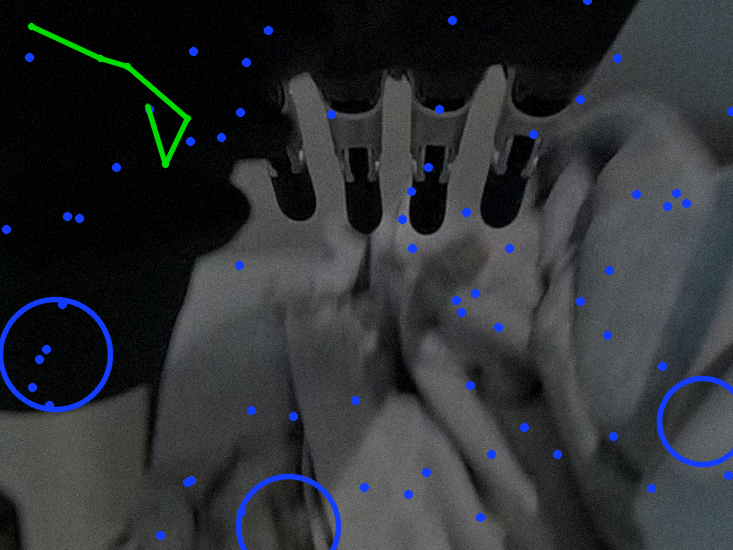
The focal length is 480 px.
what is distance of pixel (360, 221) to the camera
The camera is 159 mm from pixel (360, 221).

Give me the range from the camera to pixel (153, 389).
About 72 mm.

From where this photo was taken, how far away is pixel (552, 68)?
I'd estimate 76 mm.

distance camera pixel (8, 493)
Roughly 64 mm from the viewpoint.

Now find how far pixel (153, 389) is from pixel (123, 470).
About 13 mm, straight-line.

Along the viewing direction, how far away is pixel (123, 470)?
72 mm or so.

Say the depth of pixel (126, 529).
The camera is 76 mm from pixel (126, 529).

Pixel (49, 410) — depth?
I'd say 61 mm.

